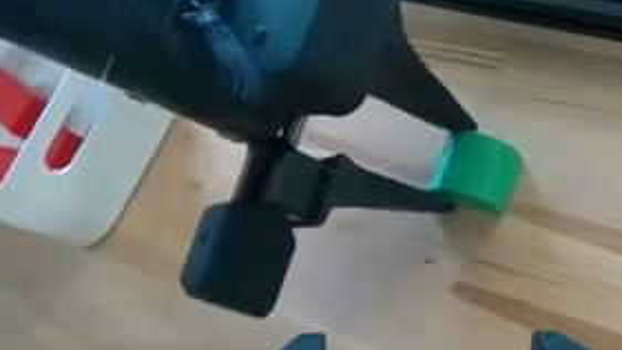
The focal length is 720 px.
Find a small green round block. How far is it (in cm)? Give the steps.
Pixel: (479, 169)
Edge pixels: (441, 159), (516, 184)
Size in the image = sqrt((516 - 441)**2 + (184 - 159)**2) = 79 px
True size ~ 3.6 cm
Depth = focal length * true size / size in the image = 720 * 3.6 / 79 = 32.8 cm
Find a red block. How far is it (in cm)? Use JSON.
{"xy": [12, 103], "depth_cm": 48.9}
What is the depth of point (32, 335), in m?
0.44
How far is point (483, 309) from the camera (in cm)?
31.9
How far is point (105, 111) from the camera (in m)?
0.41
